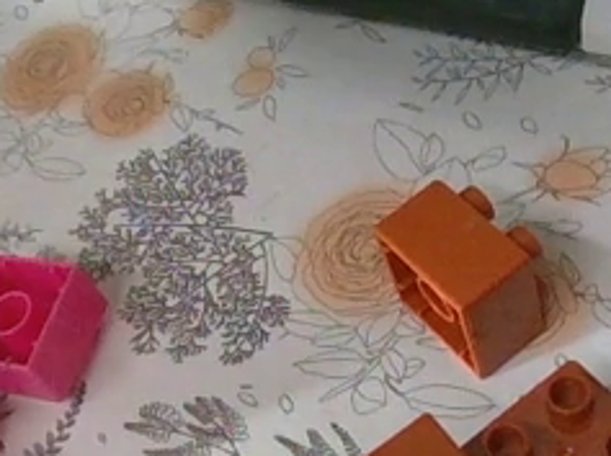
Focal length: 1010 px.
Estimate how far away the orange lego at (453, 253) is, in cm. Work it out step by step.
Physical size ≈ 4.2 cm
Opposite edges: (405, 205), (536, 336)
Apparent size = sqrt((536 - 405)^2 + (336 - 205)^2) = 185 px
Depth = focal length * physical size / apparent size = 1010 * 4.2 / 185 = 22.9 cm
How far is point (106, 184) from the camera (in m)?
0.304
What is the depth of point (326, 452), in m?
0.235
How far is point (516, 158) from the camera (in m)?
0.262
